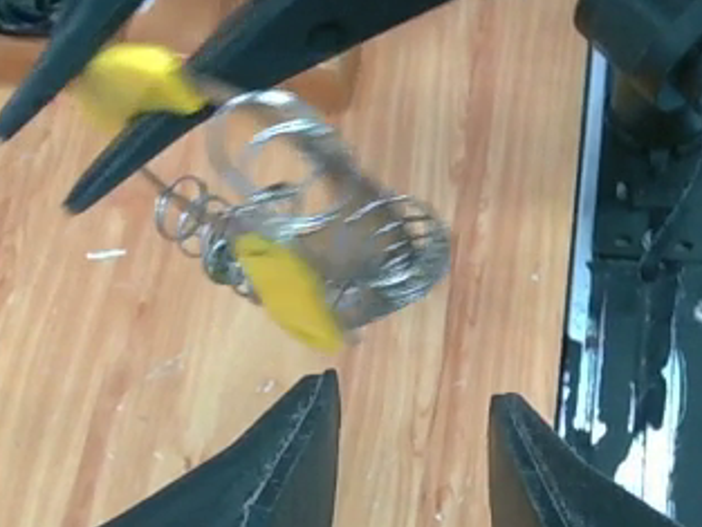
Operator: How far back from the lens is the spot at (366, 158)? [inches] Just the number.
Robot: 22.8
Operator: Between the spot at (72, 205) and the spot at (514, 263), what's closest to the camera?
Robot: spot at (72, 205)
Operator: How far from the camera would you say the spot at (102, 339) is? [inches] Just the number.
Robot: 21.9
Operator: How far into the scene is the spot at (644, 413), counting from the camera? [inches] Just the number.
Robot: 19.0
